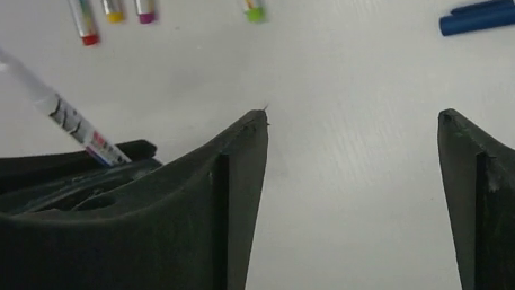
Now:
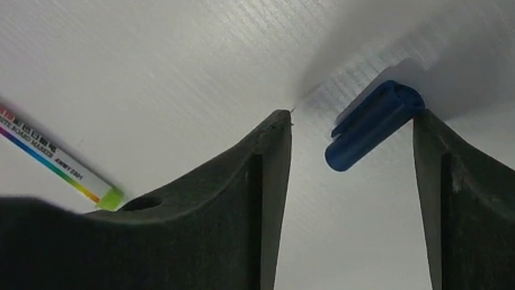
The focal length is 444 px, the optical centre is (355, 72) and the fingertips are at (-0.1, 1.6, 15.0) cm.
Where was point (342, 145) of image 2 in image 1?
[456, 18]
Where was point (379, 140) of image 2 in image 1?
[486, 26]
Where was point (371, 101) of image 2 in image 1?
[490, 3]
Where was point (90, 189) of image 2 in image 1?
out of view
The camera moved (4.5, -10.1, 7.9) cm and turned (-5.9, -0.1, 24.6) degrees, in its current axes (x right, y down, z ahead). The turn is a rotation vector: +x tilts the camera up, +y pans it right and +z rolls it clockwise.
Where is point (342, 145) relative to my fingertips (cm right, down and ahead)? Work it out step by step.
Match in image 1: (456, 18)
Lens distortion: small
With the camera's turn undone = (456, 18) rotated by (5.9, 0.1, -24.6) degrees = (417, -66)
Parallax in y = -66 - 145 = -211 px
Pixels from centre = -66 - 72 = -138 px
Depth = (focal length * move down - pixels from centre * move ahead) / parallax = (444 * (-10.1) - (-138) * 7.9) / (-211) = (-4484.4 - (-1090.2)) / (-211) = -3394.2 / (-211) = 16.1 cm
Right of the camera = (x - centre x) * depth / focal length = (342 - 355) * 16.1 / 444 = -0.5 cm
Down from the camera = (y - centre y) * depth / focal length = (145 - 72) * 16.1 / 444 = 2.6 cm
From the fingertips = (right, down, depth) - fingertips = (-0.5, 2.6, 16.1) - (-0.1, 1.6, 15.0) = (-0.4, 1.0, 1.1) cm
Between the fingers? maybe
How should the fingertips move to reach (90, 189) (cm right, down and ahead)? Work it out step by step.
Match in image 1: out of view, so can't triangulate
Estimated depth ≈ 19.6 cm
Right of the camera ≈ -11.9 cm
Down from the camera ≈ 5.2 cm
From the fingertips = (right, down, depth) - fingertips = (-11.9, 5.2, 19.6) - (-0.1, 1.6, 15.0) = (-11.8, 3.6, 4.6) cm
Between the fingers? no
